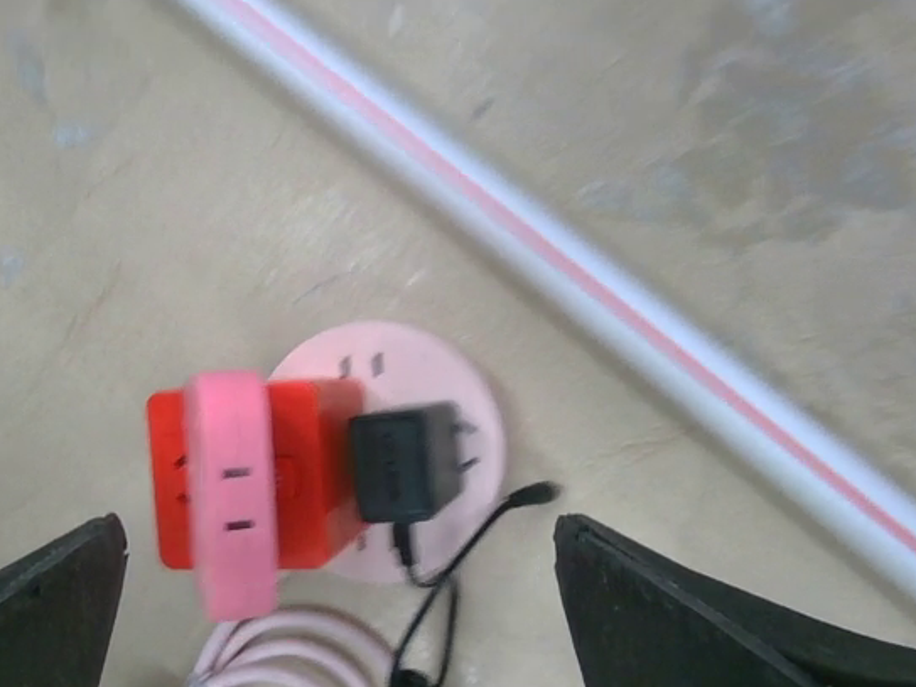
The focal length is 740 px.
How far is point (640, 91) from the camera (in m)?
0.28
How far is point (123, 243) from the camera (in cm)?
34.0
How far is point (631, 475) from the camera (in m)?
0.28
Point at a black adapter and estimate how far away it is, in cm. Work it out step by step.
Position in the image: (398, 439)
Endpoints: (400, 409), (415, 523)
Apparent size = sqrt((415 - 400)^2 + (523 - 409)^2) = 115 px
True size ≈ 3.3 cm
Distance = focal length * true size / apparent size = 740 * 3.3 / 115 = 21.2 cm
